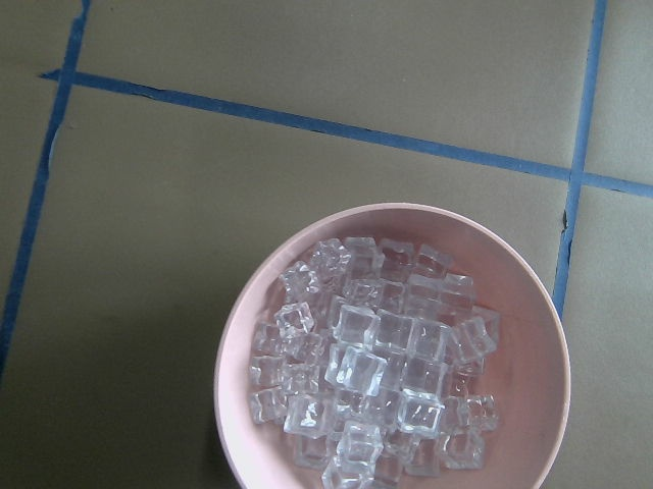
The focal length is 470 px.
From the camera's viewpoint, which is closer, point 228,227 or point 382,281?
point 382,281

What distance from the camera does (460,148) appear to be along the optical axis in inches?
14.81

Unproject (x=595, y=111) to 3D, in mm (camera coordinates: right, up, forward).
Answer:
(220, 108, 387)

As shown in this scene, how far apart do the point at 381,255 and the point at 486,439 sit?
0.142 metres

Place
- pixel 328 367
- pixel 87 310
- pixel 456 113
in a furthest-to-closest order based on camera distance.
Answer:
pixel 456 113 → pixel 87 310 → pixel 328 367

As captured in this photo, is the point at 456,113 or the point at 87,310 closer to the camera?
the point at 87,310

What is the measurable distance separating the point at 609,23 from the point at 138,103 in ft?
1.273

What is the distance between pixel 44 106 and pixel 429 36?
30.1 centimetres

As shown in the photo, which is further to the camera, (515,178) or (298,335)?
(515,178)

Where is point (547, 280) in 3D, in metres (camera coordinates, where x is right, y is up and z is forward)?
(0.176, -0.030, 0.378)

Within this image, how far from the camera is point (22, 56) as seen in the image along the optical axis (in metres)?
0.352

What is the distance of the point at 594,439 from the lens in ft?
1.230

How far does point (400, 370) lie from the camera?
305 mm

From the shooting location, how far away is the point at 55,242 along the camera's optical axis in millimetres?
348

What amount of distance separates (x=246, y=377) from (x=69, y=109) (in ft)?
0.785

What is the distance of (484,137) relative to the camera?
37.8cm

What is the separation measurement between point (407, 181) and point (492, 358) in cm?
14.5

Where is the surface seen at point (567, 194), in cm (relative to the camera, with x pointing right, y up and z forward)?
(19.4, 4.0, 38.2)

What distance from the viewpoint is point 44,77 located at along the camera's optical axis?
0.352m

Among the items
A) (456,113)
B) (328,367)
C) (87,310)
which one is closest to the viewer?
(328,367)

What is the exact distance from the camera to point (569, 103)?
0.385 metres

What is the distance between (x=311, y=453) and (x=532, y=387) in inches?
5.80

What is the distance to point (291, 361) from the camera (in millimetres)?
309
